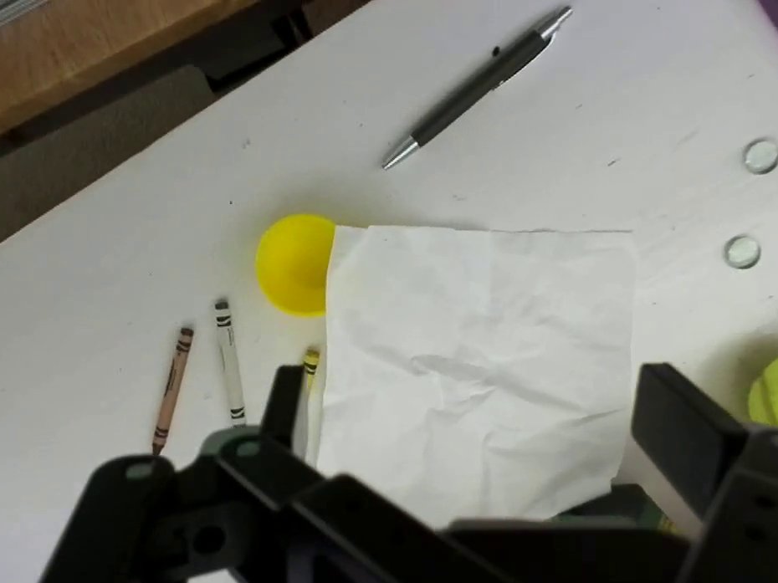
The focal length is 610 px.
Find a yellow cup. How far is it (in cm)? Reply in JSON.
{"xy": [297, 239], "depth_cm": 37.1}
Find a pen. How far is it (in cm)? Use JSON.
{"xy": [527, 48], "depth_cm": 35.2}
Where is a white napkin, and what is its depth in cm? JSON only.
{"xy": [478, 391], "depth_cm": 38.3}
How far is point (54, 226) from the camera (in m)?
0.405
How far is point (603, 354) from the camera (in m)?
0.372
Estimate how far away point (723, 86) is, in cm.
34.7
